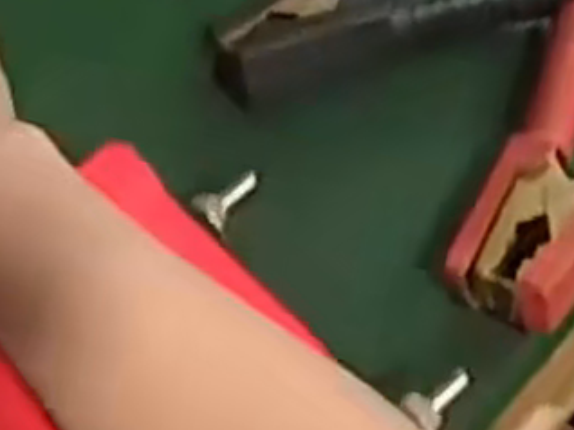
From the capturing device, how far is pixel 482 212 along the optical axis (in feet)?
1.60

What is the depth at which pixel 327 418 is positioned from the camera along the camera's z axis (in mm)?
348

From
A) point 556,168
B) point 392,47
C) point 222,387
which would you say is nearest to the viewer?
point 222,387

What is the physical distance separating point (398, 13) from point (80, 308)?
22.4cm

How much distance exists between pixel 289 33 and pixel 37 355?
208 millimetres

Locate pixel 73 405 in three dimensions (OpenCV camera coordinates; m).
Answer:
(-0.058, 0.052, 0.360)

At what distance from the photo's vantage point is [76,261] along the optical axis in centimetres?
37.5

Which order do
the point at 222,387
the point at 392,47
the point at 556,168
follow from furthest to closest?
the point at 392,47 > the point at 556,168 > the point at 222,387

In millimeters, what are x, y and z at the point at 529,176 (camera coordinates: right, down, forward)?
(88, -14, 491)

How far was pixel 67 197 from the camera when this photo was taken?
0.39 meters

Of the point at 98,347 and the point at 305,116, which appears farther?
the point at 305,116

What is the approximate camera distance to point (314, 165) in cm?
59.6

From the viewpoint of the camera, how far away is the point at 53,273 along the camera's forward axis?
0.37 m

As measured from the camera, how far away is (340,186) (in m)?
0.59

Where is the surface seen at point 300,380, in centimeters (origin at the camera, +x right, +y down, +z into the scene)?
(0.4, 4.4, 35.3)

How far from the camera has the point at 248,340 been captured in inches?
14.11

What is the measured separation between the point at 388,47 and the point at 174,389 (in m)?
0.23

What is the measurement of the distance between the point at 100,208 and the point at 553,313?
0.17m

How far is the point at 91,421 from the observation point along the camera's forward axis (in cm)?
35.7

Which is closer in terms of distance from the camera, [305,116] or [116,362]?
[116,362]

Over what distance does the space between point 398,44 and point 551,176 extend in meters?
0.09

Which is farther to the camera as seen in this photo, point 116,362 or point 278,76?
point 278,76
